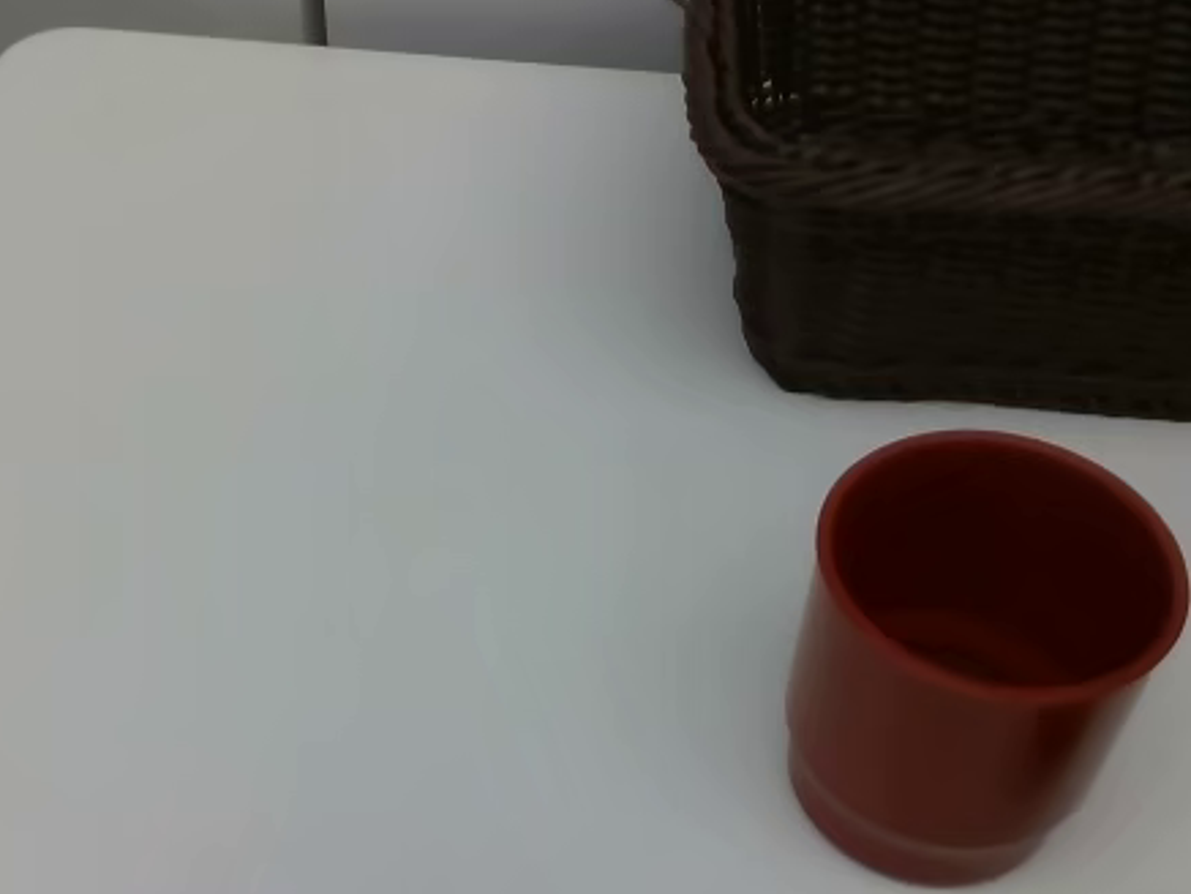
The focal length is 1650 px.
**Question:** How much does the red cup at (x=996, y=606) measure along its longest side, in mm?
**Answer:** 109

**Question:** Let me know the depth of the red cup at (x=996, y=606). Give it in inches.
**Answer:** 16.8

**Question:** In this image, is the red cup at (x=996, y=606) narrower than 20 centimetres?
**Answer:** Yes.

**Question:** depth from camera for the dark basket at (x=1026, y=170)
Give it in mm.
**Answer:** 434

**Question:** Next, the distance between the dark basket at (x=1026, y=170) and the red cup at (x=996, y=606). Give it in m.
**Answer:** 0.114

